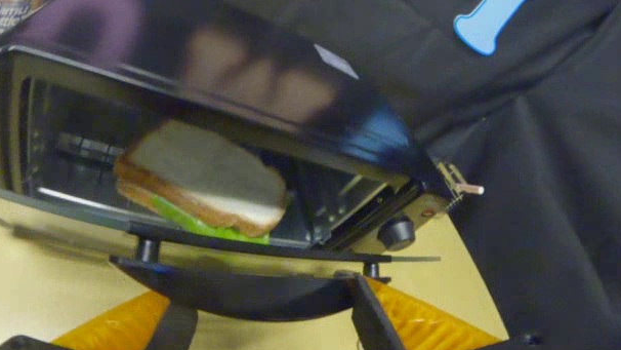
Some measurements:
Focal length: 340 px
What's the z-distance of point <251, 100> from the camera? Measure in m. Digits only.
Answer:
0.173
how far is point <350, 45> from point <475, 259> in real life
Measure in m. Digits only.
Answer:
0.812
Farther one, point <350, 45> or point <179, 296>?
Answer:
point <350, 45>
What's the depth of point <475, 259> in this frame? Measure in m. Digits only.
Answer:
0.943
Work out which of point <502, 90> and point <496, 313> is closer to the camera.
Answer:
point <496, 313>
